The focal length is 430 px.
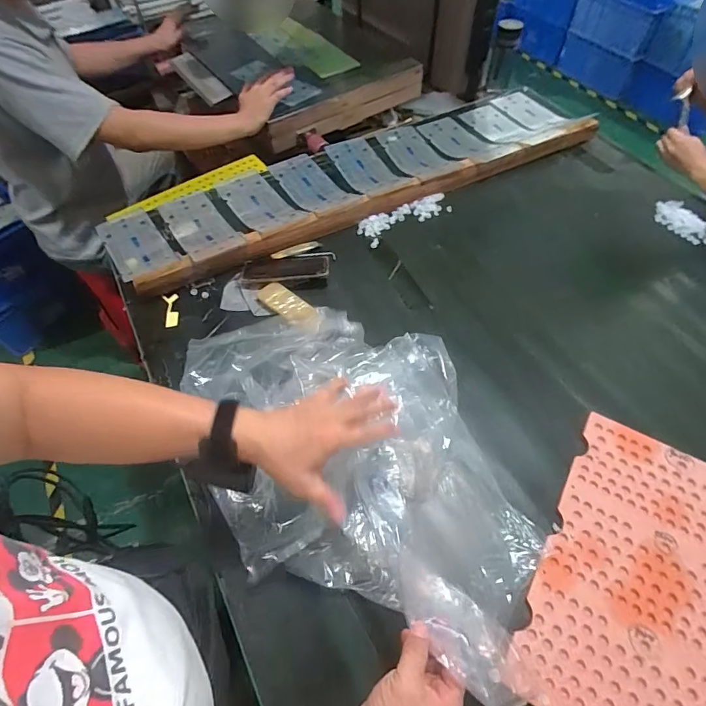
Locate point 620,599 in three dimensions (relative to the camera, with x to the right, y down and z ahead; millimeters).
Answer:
(318, 292, 506)

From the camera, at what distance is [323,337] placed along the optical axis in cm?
58.2

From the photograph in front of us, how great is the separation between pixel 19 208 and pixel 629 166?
1475mm

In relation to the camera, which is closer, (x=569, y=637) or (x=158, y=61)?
(x=569, y=637)

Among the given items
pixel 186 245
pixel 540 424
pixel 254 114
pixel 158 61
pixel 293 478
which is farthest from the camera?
pixel 158 61

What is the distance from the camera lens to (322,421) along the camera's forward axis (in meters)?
0.436

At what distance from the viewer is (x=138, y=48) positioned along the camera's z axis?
1237mm

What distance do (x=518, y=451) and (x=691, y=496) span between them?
0.721 ft

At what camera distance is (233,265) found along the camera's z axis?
2.637ft

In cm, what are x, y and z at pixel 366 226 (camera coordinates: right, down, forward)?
(2.7, -25.3, 85.1)

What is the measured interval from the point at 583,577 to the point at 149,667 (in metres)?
0.477

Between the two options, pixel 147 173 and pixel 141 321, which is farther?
pixel 147 173

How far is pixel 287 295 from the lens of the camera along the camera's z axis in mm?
756

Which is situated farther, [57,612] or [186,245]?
[186,245]

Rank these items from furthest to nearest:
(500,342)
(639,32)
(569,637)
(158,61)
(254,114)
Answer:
(639,32)
(158,61)
(254,114)
(500,342)
(569,637)

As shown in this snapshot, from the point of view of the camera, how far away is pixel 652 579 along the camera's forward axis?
0.514 metres

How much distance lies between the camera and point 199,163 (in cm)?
134.6

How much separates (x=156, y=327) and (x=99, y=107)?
52.5cm

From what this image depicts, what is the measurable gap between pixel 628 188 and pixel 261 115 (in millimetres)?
833

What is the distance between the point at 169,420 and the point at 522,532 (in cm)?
44.8

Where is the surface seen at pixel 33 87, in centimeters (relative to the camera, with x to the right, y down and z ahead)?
(-62.5, -52.0, 83.5)

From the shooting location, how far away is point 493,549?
52.4cm

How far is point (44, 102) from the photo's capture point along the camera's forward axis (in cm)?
85.3
